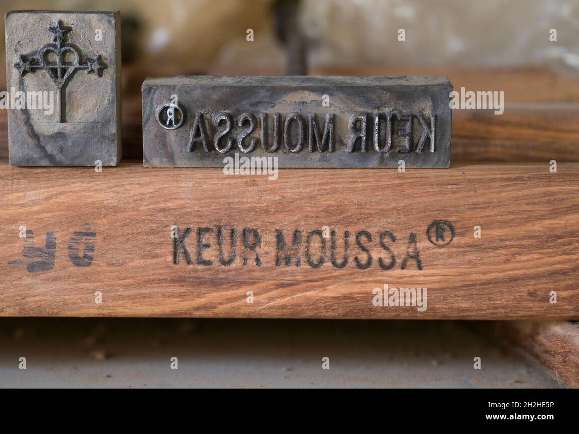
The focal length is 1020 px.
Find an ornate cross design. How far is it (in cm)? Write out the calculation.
Pixel: (59, 62)
Edge pixels: (21, 54), (101, 75)
Apparent size = √((101 − 21)² + (75 − 54)²) = 83 px
True size ≈ 1.8 cm
Distance from the camera = focal length × true size ÷ apparent size = 1020 × 1.8 ÷ 83 = 22.1 cm
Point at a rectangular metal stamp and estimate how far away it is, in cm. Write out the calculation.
Pixel: (297, 120)
Edge pixels: (145, 120), (449, 123)
Apparent size = √((449 − 145)² + (123 − 120)²) = 304 px
True size ≈ 6.5 cm
Distance from the camera = focal length × true size ÷ apparent size = 1020 × 6.5 ÷ 304 = 21.8 cm
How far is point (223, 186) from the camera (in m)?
0.217
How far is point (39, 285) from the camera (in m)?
0.219
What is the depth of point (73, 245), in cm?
21.7
